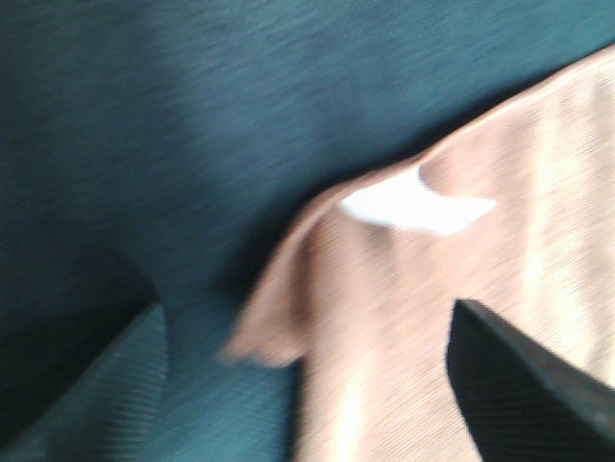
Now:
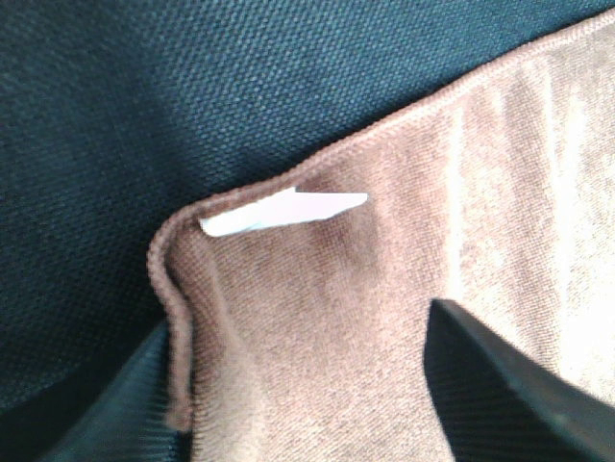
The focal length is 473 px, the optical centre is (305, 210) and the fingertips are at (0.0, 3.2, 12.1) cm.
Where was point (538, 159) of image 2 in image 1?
[611, 154]
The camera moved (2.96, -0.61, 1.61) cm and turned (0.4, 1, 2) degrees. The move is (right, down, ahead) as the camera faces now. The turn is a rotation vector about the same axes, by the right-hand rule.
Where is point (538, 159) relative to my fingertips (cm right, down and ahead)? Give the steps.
Match in image 1: (611, 154)
Lens distortion: small
With the camera's turn undone = (611, 154) rotated by (-0.4, -1, -2) degrees = (597, 148)
Shift in x = 597 − 538 = 59 px
Pixels from centre = 597 − 305 = 292 px
Depth = (focal length × move right − pixels from centre × move ahead) ÷ shift = (473 × 2.96 − 292 × 1.61) ÷ 59 = (1400.08 − 470.12) ÷ 59 = 929.96 ÷ 59 = 15.8 cm
Right of the camera = (x − centre x) × depth ÷ focal length = (538 − 305) × 15.8 ÷ 473 = 7.8 cm
Down from the camera = (y − centre y) × depth ÷ focal length = (159 − 210) × 15.8 ÷ 473 = -1.7 cm
Offset = (right, down, depth) − fingertips = (7.8, -1.7, 15.8) − (0.0, 3.2, 12.1) = (7.8, -4.9, 3.7) cm
Between the fingers? no
